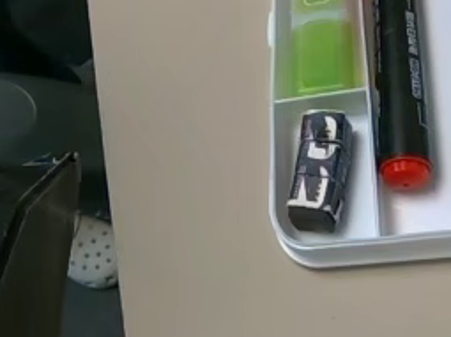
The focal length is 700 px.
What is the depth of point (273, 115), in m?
0.270
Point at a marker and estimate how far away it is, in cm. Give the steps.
Position in the image: (400, 76)
Opposite edges: (375, 55), (423, 51)
Span in pixels = √((423 − 375)² + (55 − 51)²) = 48 px
True span ≈ 1.7 cm
Depth = focal length × true span ÷ span in pixels = 700 × 1.7 ÷ 48 = 24.8 cm
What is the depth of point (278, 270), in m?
0.247
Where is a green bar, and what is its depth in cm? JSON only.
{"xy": [321, 30], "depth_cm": 27.5}
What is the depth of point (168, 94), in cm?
30.2
